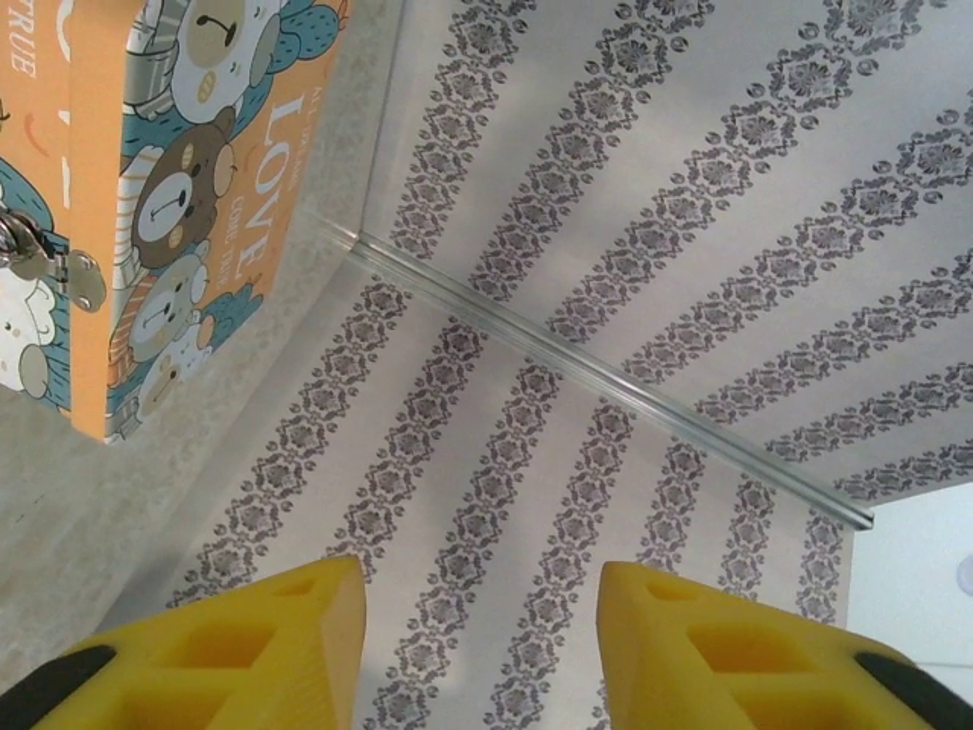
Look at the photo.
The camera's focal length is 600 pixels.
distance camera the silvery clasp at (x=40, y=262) 17.9 centimetres
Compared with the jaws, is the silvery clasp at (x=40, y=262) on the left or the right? Left
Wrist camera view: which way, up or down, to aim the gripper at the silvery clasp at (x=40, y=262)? Up
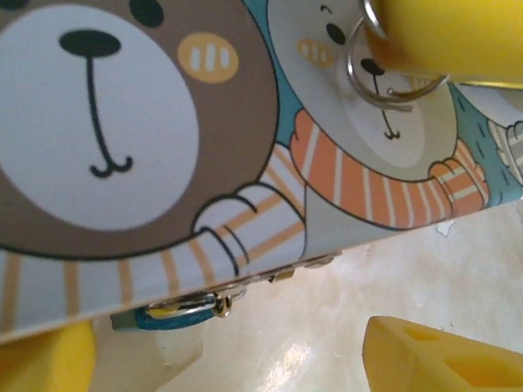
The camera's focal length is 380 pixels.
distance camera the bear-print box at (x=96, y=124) 3.9 centimetres
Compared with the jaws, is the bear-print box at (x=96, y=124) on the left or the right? Left
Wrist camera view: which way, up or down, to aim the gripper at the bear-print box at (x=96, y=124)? Up
